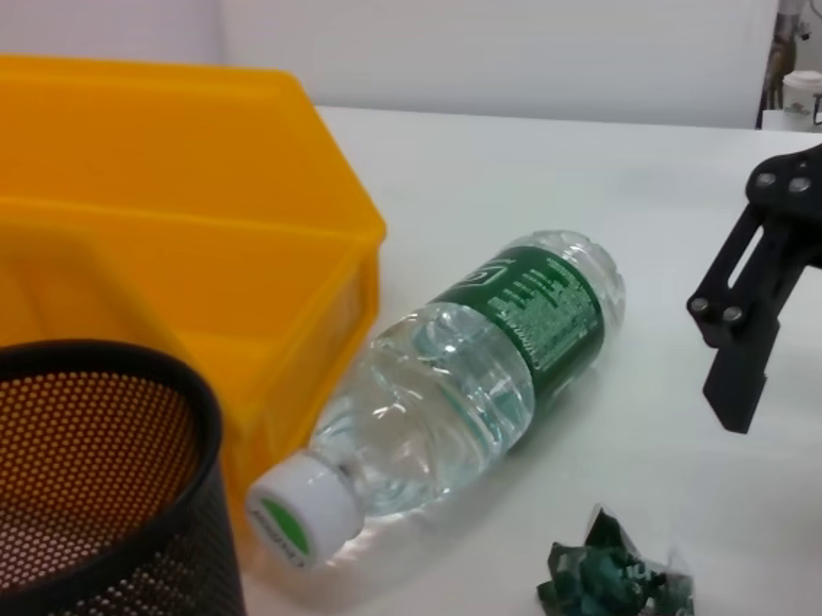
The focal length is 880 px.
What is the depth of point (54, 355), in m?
0.21
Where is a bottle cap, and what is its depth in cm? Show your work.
Pixel: (300, 506)
Endpoints: (264, 544), (343, 476)
Span in pixels = √((343 − 264)² + (544 − 476)²) = 104 px
Actual span ≈ 3.1 cm
Distance from the camera = focal length × actual span / span in pixels = 880 × 3.1 / 104 = 26.2 cm
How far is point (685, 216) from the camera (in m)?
0.50
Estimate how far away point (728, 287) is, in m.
0.25
